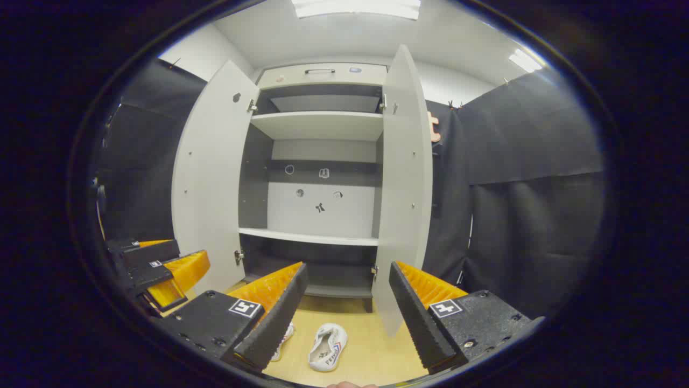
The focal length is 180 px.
Q1. How far into the scene is the open grey shoe cabinet at (317, 161), counting from the camera? No need to be exact.
A1. Depth: 78cm.

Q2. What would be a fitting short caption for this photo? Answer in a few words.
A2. Gripper facing an open cabinet

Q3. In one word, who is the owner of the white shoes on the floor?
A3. Unknown

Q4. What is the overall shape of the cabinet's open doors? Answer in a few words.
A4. Tall and rectangular

